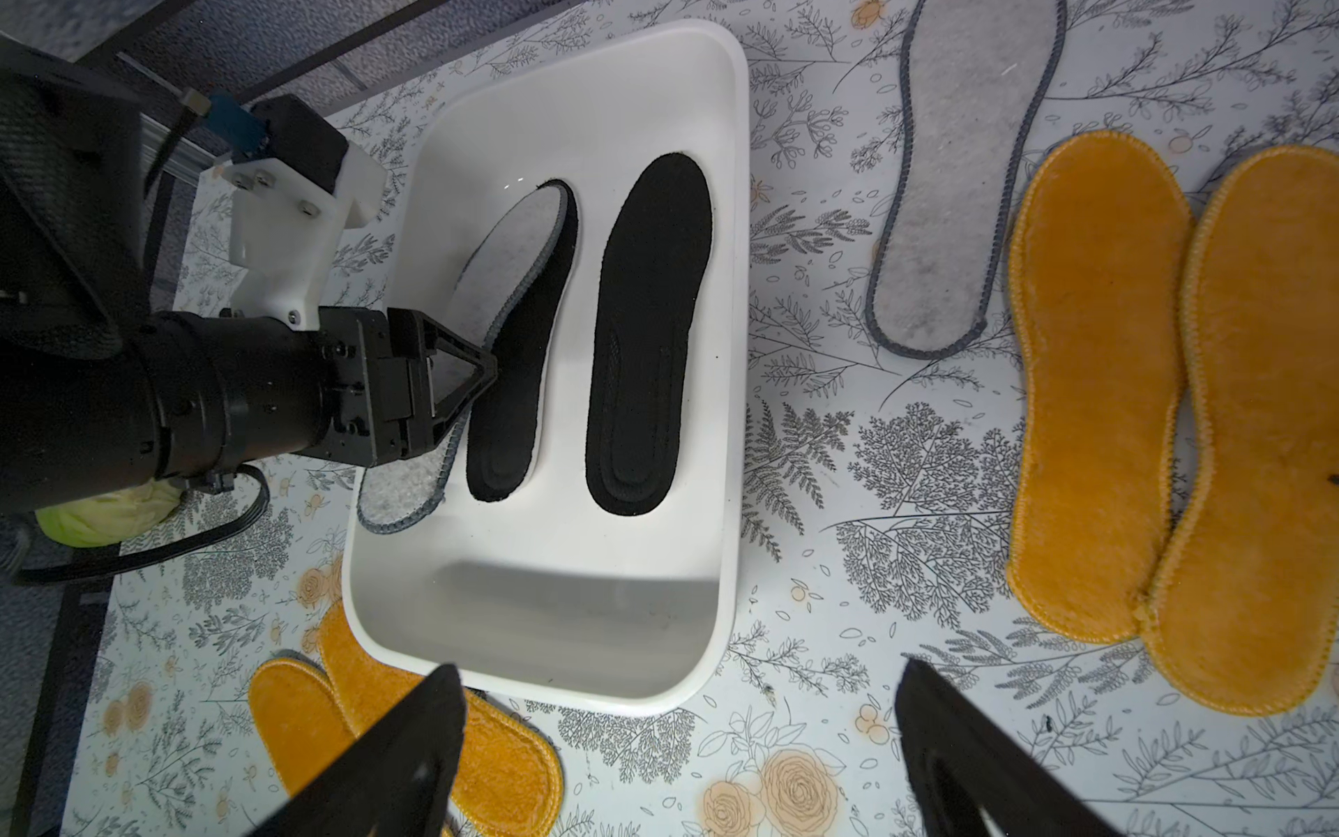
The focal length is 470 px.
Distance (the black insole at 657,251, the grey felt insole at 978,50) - 21.9 cm.
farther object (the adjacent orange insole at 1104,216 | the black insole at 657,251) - The black insole.
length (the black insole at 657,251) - 23.6 cm.
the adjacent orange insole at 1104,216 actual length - 23.9 cm.
